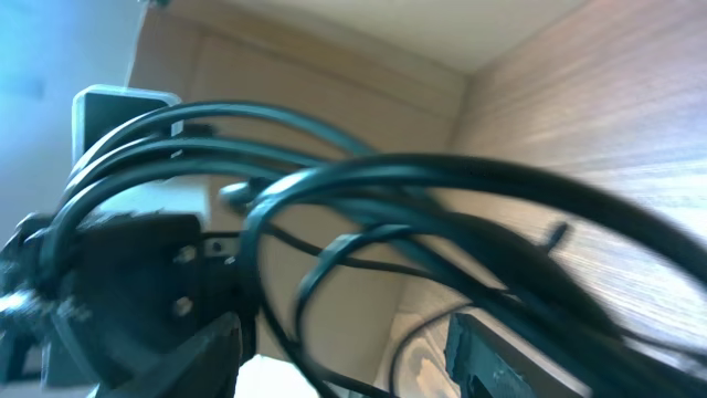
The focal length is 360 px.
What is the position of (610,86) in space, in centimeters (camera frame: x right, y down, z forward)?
(30.3, -12.9, 41.3)

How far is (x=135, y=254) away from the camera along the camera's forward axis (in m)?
0.131

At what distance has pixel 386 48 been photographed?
82.0cm

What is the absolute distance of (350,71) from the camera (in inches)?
32.27

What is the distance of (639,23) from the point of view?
0.399 m

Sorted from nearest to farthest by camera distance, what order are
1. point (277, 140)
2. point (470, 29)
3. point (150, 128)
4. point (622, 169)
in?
point (150, 128) < point (622, 169) < point (470, 29) < point (277, 140)

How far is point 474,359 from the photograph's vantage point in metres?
0.079

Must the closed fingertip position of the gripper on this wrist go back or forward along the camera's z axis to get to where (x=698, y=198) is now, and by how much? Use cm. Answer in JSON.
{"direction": "forward", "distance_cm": 19.2}

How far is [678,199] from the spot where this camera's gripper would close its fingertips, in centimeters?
35.0

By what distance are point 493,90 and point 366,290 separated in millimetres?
520

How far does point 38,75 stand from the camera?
6.448ft

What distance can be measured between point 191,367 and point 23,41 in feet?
8.930

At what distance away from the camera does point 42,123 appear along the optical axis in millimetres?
1986

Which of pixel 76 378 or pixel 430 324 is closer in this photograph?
pixel 76 378

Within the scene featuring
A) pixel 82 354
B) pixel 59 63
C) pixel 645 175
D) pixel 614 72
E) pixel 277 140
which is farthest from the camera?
pixel 59 63

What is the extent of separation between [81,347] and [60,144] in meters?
2.467

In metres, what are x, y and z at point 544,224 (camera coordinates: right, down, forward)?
(0.246, 0.035, 0.452)

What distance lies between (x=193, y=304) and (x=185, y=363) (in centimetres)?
9.3

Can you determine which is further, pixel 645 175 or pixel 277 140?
pixel 277 140

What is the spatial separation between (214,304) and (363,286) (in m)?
0.721

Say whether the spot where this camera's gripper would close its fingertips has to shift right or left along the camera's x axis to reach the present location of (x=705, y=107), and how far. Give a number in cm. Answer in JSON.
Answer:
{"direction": "right", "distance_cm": 30.4}

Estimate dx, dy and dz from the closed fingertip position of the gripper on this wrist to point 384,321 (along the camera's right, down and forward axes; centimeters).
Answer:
(8.4, 26.3, 76.9)

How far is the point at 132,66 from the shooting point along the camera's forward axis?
2.571 ft

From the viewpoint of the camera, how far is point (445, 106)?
84.6cm

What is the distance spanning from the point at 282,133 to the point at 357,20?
0.290m

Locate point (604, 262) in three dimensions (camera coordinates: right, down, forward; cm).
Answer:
(25.2, 6.4, 35.2)

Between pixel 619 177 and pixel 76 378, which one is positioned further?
pixel 619 177
